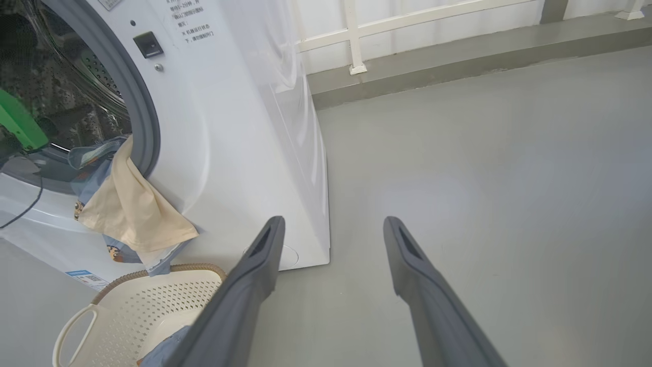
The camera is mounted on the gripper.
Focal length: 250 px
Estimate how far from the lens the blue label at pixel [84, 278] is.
Approx. 20.5 in.
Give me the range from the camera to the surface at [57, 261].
Approx. 18.6 in.
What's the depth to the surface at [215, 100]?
Approx. 10.5 in.
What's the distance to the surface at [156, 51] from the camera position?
Approx. 9.7 in.
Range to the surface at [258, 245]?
Approx. 3.2 in.
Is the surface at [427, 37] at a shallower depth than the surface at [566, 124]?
No.
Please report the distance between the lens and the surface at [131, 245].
Approx. 13.7 in.
